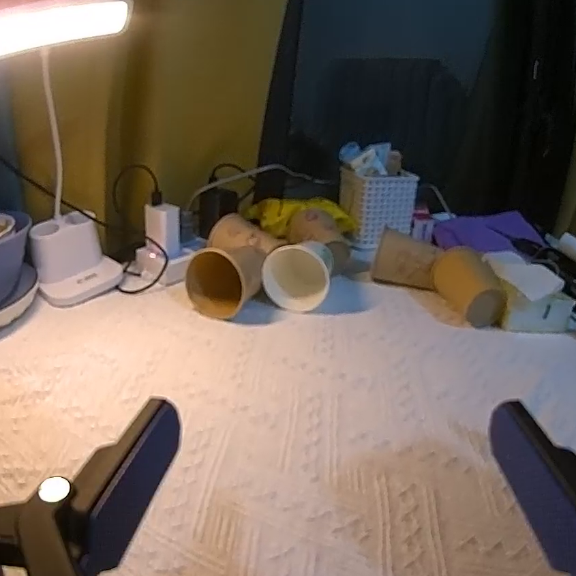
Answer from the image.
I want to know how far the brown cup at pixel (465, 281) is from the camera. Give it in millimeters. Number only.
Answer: 438
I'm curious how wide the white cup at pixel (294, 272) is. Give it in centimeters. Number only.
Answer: 7.2
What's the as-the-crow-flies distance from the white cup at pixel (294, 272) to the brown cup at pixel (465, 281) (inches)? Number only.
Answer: 7.2
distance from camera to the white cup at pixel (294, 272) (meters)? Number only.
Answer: 0.435
